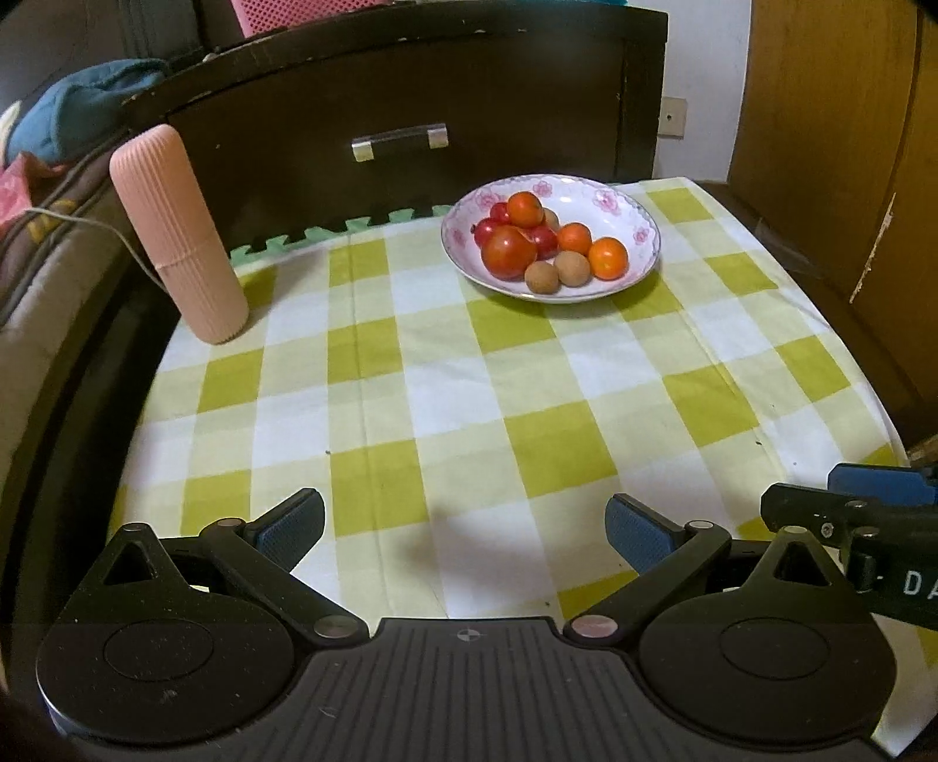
Do you think the metal drawer handle at <431, 136> or the tall ribbed pink container at <151, 170> is closer to the camera?
=> The tall ribbed pink container.
As seen in the photo, which lies farther from the camera: the green-and-white checked cloth at <467, 429> or the big red tomato at <509, 252>?
=> The big red tomato.
Any idea how wide the big red tomato at <509, 252> is? No need to be exact.
=> About 37 millimetres.
